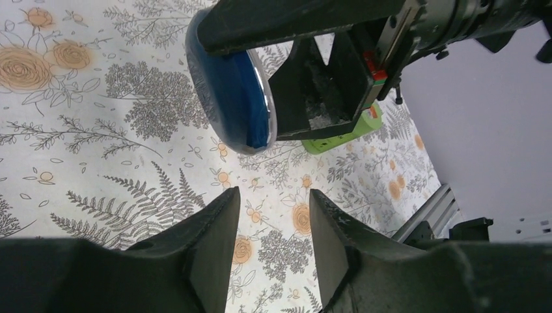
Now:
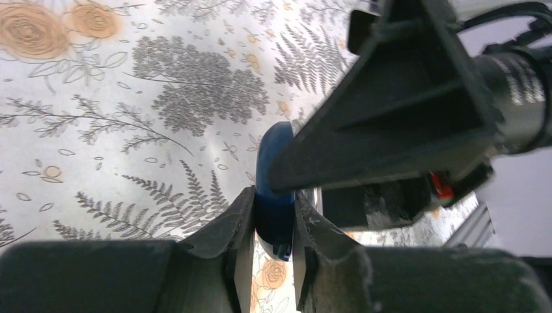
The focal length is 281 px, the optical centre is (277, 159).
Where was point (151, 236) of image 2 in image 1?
[130, 223]
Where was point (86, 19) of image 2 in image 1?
[64, 55]
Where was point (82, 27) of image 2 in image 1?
[62, 61]
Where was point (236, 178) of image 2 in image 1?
[201, 173]
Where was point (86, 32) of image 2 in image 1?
[65, 65]
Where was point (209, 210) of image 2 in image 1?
[179, 200]
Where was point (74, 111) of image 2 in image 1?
[60, 128]
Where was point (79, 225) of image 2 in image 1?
[71, 216]
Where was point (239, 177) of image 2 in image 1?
[204, 172]
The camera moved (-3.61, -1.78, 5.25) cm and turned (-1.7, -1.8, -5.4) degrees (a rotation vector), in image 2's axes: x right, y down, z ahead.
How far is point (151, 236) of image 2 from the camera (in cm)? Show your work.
In image 1: (130, 223)
Lens distortion: small
Without the rotation = (130, 223) rotated by (1.7, 1.8, 5.4) degrees = (137, 200)
Shift in y = 200 - 236 = -36 px
Pixels from centre = 200 - 159 = 41 px
Depth = (focal length * move down - pixels from centre * move ahead) / shift = (281 * (-1.78) - 41 * 5.25) / (-36) = (-500.18 - 215.25) / (-36) = -715.43 / (-36) = 19.9 cm
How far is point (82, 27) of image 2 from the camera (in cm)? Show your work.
In image 1: (62, 61)
Lens distortion: small
Without the rotation = (62, 61) rotated by (1.7, 1.8, 5.4) degrees = (84, 35)
Shift in y = 35 - 27 = 8 px, too small to triangulate
Depth: about 19.9 cm
